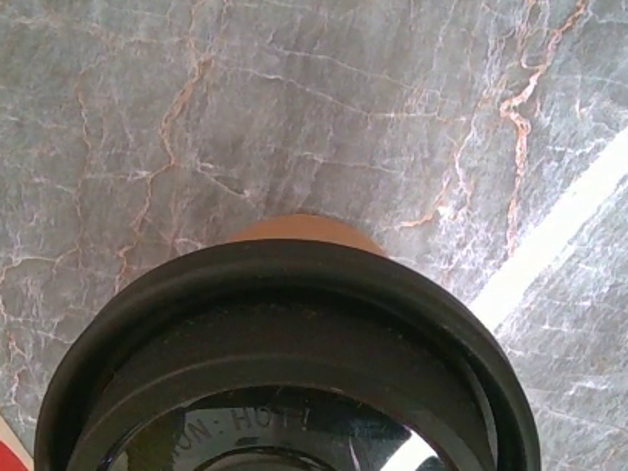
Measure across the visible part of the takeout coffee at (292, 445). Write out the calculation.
True size ≈ 8.5 cm
Edge pixels: (34, 445), (537, 445)
Size in the image = 537 - 34 = 503 px
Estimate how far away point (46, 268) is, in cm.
18.8
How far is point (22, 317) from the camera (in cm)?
19.4
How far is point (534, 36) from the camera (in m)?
0.167
